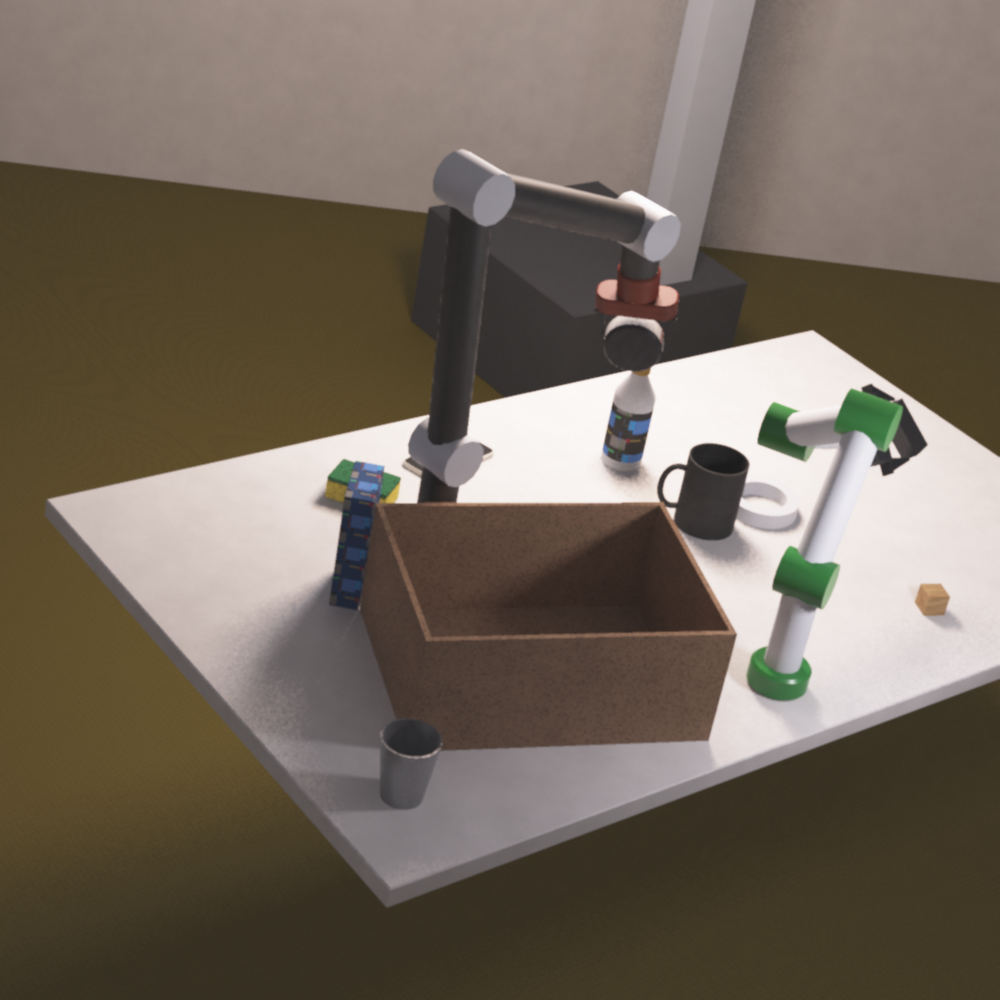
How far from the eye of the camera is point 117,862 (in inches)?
135.56

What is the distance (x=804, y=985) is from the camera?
3457 mm

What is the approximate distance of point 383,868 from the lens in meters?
2.471

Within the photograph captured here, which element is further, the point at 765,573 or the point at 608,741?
the point at 765,573

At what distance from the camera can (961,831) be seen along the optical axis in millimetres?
3856

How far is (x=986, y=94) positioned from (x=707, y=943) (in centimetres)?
291.9

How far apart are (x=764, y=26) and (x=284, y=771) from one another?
134.15 inches

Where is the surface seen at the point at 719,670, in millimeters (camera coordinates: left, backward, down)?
(-275, -2710, 214)

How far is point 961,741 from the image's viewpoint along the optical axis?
4.087 m

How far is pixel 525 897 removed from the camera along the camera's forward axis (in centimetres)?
352.7

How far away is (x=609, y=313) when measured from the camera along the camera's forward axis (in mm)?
3024

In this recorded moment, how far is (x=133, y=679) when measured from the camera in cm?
384.4

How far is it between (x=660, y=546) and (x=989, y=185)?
318.5cm

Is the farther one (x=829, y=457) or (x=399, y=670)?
(x=829, y=457)

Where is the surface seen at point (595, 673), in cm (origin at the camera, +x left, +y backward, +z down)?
(-11.8, -266.2, 21.4)

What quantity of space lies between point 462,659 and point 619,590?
1.454 feet

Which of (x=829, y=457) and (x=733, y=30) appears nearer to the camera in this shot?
(x=829, y=457)
